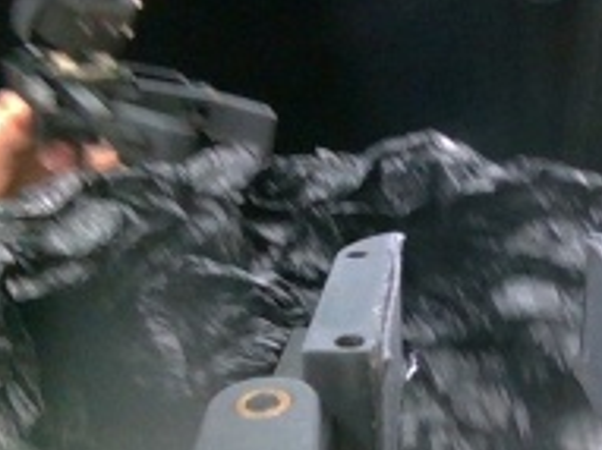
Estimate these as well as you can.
- I'd like the distance from the camera to point (70, 42). Measure in centimeters.
- 39.5 cm
- depth of point (162, 99)
Measure in centimeters.
- 40.2 cm
- Which sits in front relative to the camera, point (452, 105) or point (23, 133)?
- point (23, 133)
- What's the range from the camera to point (291, 105) in centimeters?
- 145.6 cm
- Point (184, 114) is less than 56 cm from camera, true?
- yes
- Compute the depth of point (272, 80) in camera coordinates. Measure in centimeters.
- 141.6 cm
- how far is it point (184, 114) to point (291, 105)
Measure in centimeters.
- 107.1 cm
